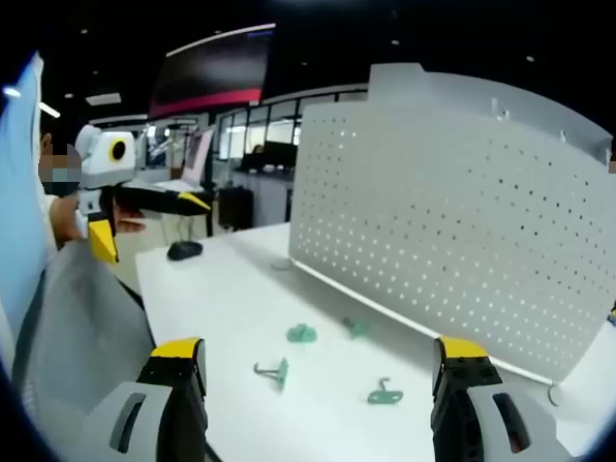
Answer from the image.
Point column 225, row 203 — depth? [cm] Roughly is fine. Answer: 269cm
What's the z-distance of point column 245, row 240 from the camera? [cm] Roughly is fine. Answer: 64cm
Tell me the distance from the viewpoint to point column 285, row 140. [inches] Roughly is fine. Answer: 178in
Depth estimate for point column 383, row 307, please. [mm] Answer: 379mm
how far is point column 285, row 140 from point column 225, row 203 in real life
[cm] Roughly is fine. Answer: 253cm
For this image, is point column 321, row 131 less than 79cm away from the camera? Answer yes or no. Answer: Yes
